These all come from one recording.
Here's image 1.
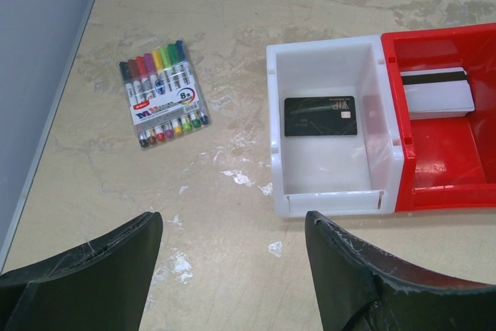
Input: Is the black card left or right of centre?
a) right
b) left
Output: a
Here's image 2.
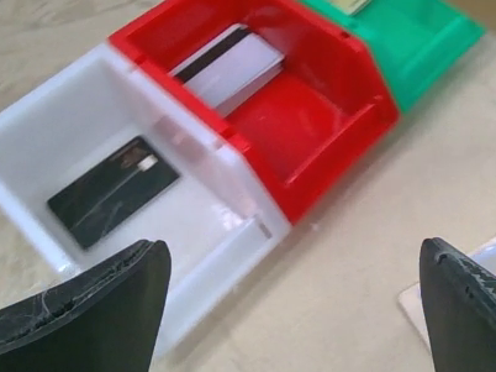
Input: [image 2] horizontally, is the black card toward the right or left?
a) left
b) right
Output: a
